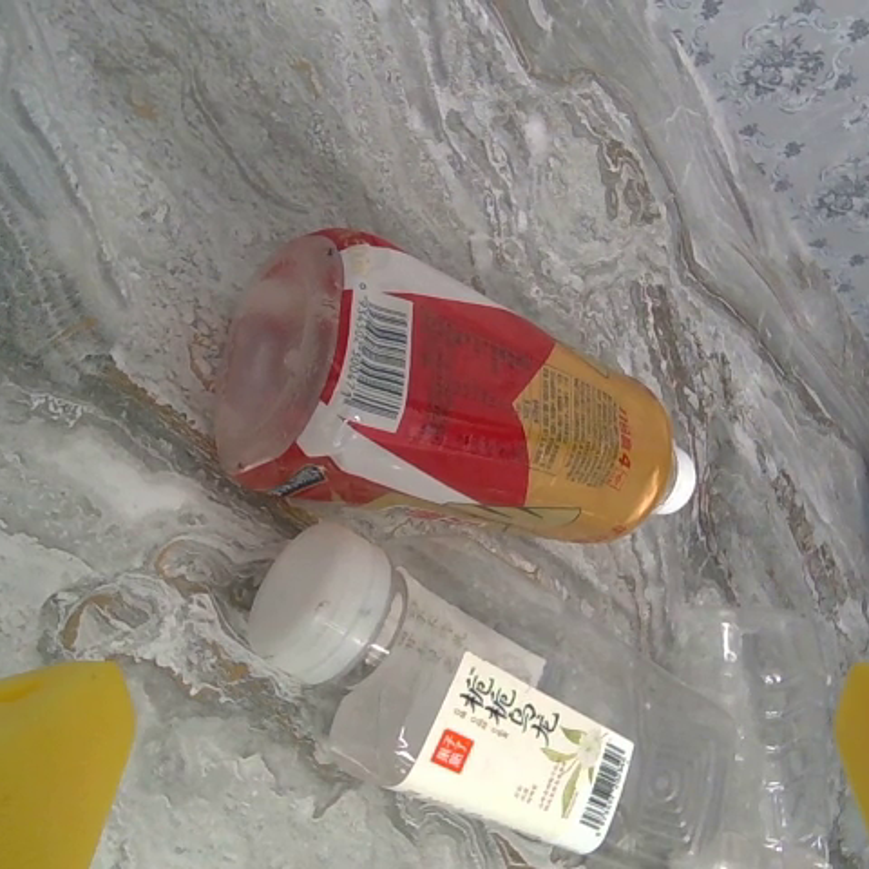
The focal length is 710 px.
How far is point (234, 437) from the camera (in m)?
0.185
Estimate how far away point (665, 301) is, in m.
0.377
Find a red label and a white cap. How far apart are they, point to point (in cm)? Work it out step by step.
Red label: pixel (453, 750), depth ≈ 18.8 cm
White cap: pixel (324, 596), depth ≈ 17.7 cm
Offset across the image ≈ 5.4 cm
Depth offset = 18.8 − 17.7 = 1.1 cm
Total distance = √(offset across the image² + depth offset²) = √(5.4² + 1.1²) = 5.5 cm
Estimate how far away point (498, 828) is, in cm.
25.5
